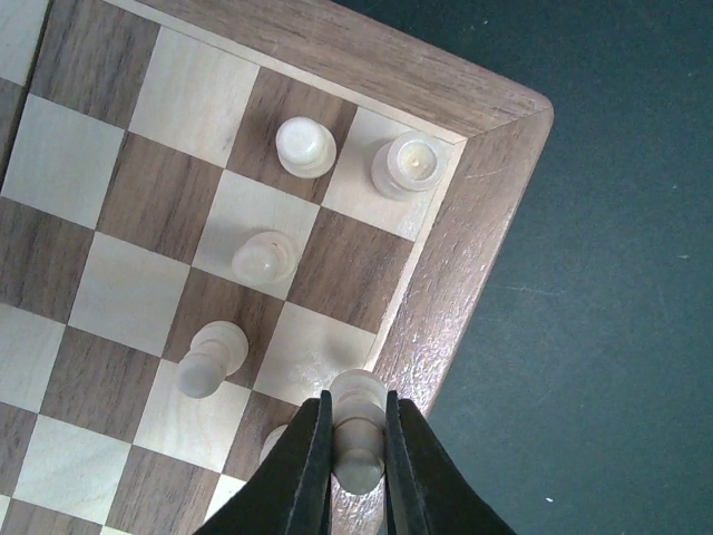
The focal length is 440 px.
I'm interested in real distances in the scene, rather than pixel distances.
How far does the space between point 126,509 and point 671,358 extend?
0.200 m

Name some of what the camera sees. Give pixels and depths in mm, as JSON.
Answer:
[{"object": "square wooden chessboard", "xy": [474, 212], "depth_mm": 130}]

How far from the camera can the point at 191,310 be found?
5.19 inches

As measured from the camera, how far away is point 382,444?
0.288 feet

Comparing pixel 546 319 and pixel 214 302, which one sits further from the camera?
pixel 546 319

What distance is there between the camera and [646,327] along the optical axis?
162 mm

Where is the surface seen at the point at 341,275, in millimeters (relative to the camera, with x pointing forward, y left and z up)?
(132, 5, -2)

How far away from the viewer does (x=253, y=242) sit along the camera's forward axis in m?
0.116

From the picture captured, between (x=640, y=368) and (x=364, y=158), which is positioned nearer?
(x=364, y=158)

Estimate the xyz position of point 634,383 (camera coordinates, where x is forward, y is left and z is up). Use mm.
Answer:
(165, -105, -43)

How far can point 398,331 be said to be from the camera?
0.135m

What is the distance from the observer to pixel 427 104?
0.125 meters

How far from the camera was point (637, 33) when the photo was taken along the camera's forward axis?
0.147 metres

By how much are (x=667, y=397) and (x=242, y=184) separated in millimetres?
174

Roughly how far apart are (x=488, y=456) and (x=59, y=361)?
152 millimetres

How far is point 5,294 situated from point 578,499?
21.4cm

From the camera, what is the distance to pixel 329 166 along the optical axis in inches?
4.76
